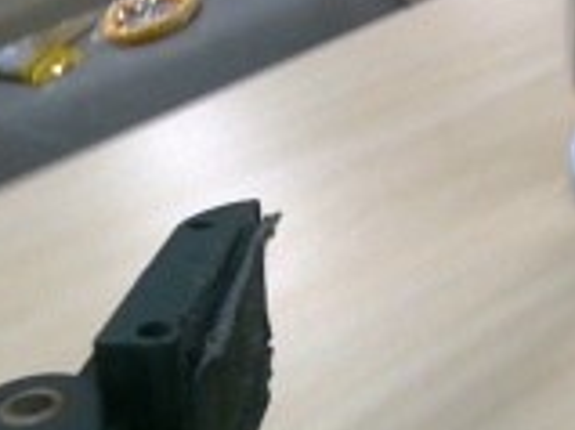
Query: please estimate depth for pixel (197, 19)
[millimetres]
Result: approx. 2007 millimetres
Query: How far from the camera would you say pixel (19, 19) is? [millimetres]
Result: approx. 1350 millimetres
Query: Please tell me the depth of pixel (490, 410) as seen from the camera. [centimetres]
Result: approx. 23.3 centimetres
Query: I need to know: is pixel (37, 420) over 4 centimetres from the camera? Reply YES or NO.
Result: YES
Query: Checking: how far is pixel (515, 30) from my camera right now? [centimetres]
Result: approx. 39.0 centimetres
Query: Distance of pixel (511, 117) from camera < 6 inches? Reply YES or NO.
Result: NO
